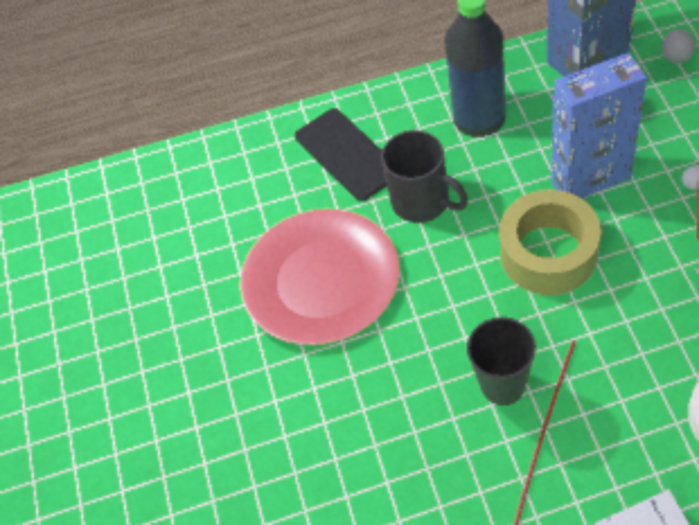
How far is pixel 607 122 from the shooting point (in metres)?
1.032

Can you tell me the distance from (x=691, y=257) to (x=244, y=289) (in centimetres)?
52.1

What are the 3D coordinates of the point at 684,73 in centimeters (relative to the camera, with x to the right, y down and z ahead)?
(43.8, -25.0, 121.7)

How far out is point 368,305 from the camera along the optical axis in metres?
1.089

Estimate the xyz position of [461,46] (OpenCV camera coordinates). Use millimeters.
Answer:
(128, -247, 1096)

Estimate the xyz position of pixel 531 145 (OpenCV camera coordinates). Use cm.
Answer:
(22.9, -14.9, 119.1)

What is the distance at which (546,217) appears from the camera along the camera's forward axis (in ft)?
3.624

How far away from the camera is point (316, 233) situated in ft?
3.800

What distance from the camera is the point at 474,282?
109.5cm

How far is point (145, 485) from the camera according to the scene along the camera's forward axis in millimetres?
1026

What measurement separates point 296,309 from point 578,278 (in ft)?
1.070

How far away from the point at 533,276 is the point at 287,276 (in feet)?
0.956

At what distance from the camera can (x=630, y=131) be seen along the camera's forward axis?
1.060 m

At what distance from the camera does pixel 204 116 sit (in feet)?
7.785

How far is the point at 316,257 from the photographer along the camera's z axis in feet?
3.754
